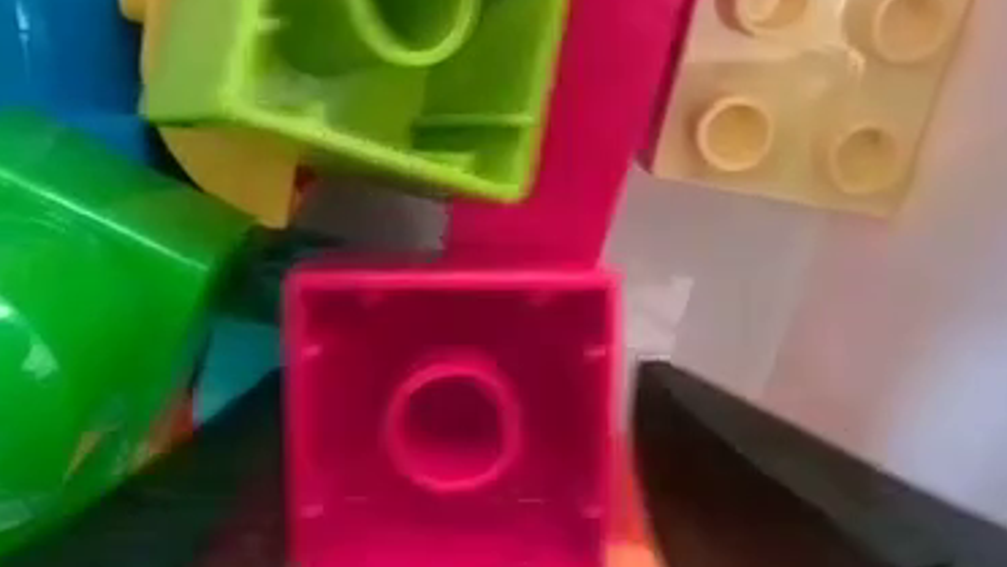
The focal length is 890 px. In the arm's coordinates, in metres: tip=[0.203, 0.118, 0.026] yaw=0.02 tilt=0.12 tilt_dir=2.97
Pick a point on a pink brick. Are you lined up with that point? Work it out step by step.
Pink brick: pixel (451, 427)
Going straight down, the gripper lands at: (494, 416)
Error right in the image ~ -0.004 m
Error up in the image ~ 0.007 m
Image right, in the arm's axes = (cos(yaw), sin(yaw)) = (cos(0.02), sin(0.02)) = (1.000, 0.020)
Image up, in the arm's axes = (-sin(yaw), cos(yaw)) = (-0.020, 1.000)
Move = error right * image right + error up * image up = -0.004 * (1.000, 0.020) + 0.007 * (-0.020, 1.000) = (-0.004, 0.007) m
New position = tip + move = (0.203, 0.118) + (-0.004, 0.007) = (0.199, 0.125) m
Distance to move = sqrt((-0.004)**2 + 0.007**2) = 0.008 m
Lined up (within 0.02 m)? 0.008 < 0.02, so yes
